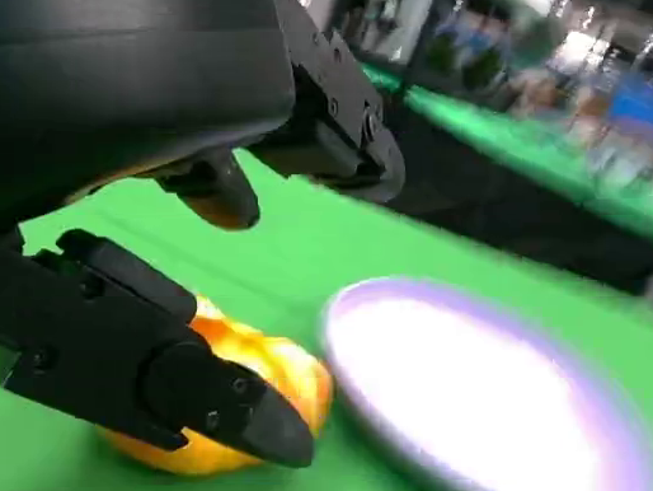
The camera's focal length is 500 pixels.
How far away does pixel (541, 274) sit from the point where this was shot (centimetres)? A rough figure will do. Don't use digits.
fifty-seven centimetres

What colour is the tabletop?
The tabletop is green.

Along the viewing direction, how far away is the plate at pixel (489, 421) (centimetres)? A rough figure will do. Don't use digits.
twenty-eight centimetres

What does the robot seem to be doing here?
The robot seems to be reaching for an item on the table, perhaps to put it on the plate.

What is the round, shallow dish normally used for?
Serving or holding food.

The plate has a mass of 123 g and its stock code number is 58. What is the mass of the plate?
The plate has a mass of 123 g.

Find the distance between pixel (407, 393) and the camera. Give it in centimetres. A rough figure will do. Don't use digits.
twenty-eight centimetres

